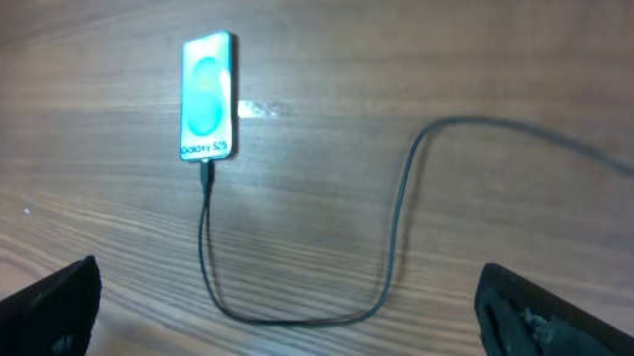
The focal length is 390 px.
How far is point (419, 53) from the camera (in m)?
0.352
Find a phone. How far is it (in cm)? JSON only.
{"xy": [208, 52], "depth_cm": 45.0}
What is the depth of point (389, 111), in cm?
35.5
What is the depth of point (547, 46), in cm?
30.9
